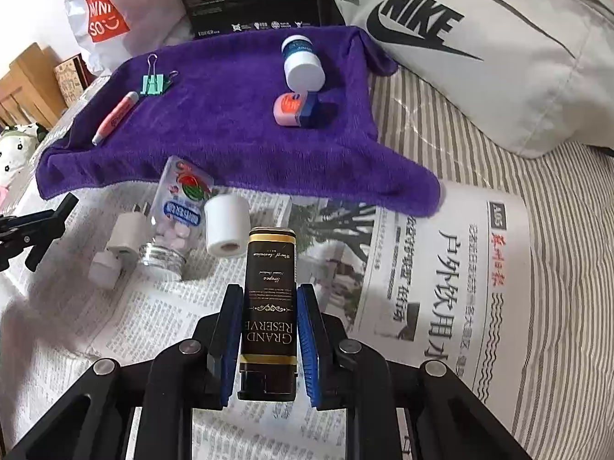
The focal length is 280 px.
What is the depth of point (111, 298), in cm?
18.4
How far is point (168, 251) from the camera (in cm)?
16.6
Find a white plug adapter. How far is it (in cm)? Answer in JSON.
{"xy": [126, 232], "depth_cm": 18.1}
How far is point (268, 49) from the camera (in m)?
0.29
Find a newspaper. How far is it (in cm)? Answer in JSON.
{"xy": [448, 276], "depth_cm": 14.3}
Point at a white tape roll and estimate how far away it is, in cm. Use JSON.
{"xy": [226, 224], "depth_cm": 16.5}
